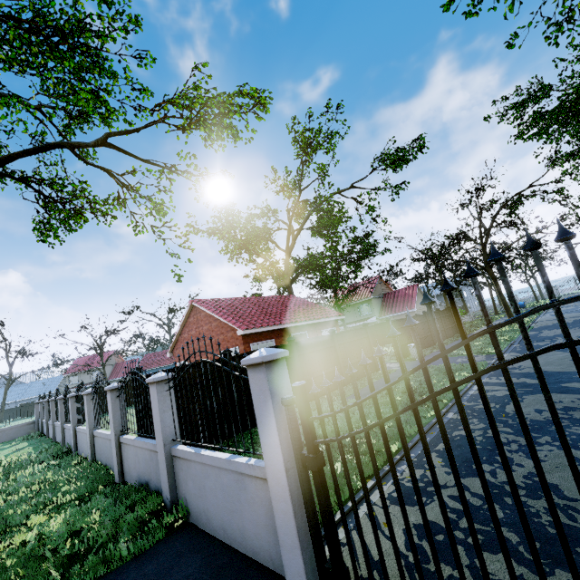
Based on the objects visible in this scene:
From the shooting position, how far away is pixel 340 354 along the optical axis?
1334 cm

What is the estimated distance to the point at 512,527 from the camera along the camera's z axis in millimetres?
3279

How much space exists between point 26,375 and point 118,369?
2506 centimetres

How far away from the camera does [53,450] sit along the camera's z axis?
1339 centimetres

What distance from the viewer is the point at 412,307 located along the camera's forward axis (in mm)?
37750

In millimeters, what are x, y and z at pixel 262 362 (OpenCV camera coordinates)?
(-321, 846, 3363)

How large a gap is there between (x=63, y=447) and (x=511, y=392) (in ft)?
58.9

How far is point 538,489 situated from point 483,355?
38.7ft

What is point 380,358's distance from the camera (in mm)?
2459

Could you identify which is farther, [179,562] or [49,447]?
[49,447]

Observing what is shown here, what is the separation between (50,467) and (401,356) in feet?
45.5

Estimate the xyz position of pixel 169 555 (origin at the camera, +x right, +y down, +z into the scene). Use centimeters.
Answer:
(-176, 387, 423)

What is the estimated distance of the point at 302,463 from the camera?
3.08 m

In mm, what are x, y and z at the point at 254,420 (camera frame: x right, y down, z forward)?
(-1163, 4255, 9422)

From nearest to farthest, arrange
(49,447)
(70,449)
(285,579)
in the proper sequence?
(285,579), (70,449), (49,447)

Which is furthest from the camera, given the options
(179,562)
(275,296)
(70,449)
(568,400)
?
(275,296)

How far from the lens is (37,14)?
17.7 metres

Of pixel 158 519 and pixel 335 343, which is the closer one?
pixel 158 519

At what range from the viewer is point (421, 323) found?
68.8 feet

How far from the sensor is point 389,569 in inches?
122

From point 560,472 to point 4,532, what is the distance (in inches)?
403

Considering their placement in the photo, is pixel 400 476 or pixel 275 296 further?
pixel 275 296

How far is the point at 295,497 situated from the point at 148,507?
388cm
